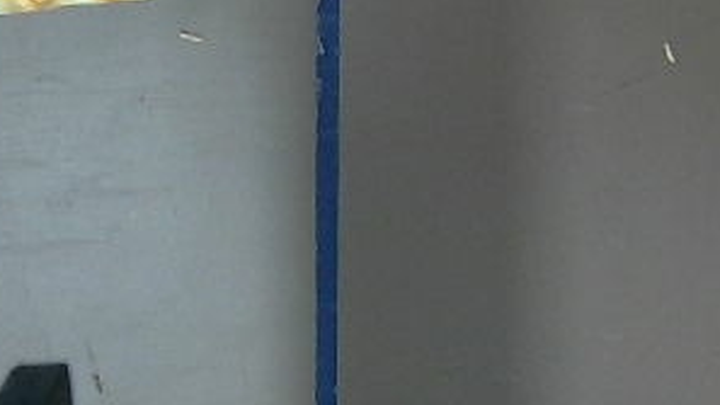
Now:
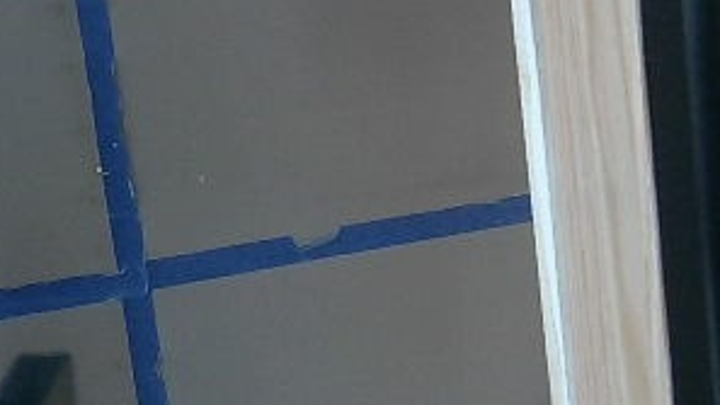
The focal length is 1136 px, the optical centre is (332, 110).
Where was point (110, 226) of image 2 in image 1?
out of view
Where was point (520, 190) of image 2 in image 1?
out of view
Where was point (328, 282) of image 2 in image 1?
out of view
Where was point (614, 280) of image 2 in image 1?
out of view
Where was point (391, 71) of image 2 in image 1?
out of view
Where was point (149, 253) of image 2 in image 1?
out of view
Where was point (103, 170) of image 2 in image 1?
out of view
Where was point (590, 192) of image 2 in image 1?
out of view
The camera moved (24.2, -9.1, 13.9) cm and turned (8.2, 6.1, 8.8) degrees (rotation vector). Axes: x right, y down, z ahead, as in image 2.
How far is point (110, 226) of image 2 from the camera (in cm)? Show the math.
Match in image 1: out of view, so can't triangulate
Depth ≈ 37.2 cm
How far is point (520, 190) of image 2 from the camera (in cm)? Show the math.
Match in image 1: out of view, so can't triangulate
Depth ≈ 39.8 cm
